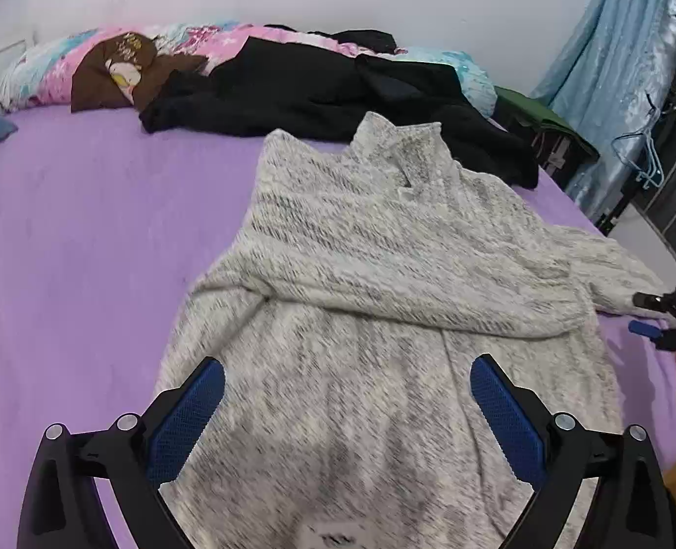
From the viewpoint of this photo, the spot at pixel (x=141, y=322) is 23.6 cm away.
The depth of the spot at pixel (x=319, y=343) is 25.4 cm.
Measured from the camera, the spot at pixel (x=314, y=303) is 27.1 cm away.
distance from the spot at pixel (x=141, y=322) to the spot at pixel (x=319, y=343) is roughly 16.8 cm
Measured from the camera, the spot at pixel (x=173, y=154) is 41.5 cm away.
